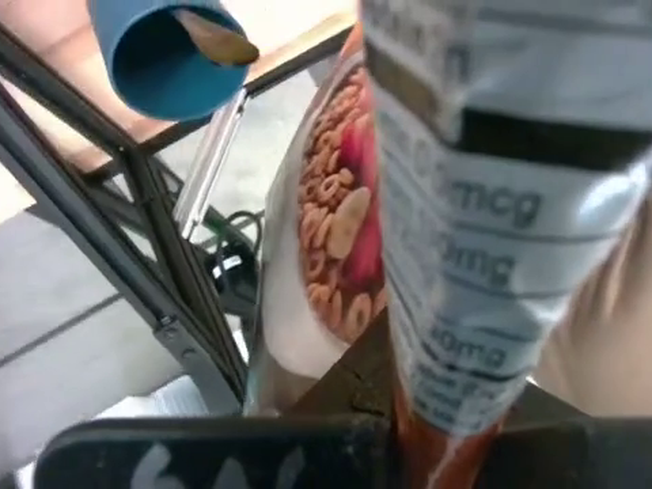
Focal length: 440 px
Along the viewing axis, the point at x=40, y=439 lies beyond the point at x=524, y=110 by 308.2 cm.
The vector from the point at x=102, y=189 to the point at x=524, y=110 has a length of 44.8 cm.
Between the point at x=311, y=25 and the point at x=232, y=80, the distance is 15.9 cm.
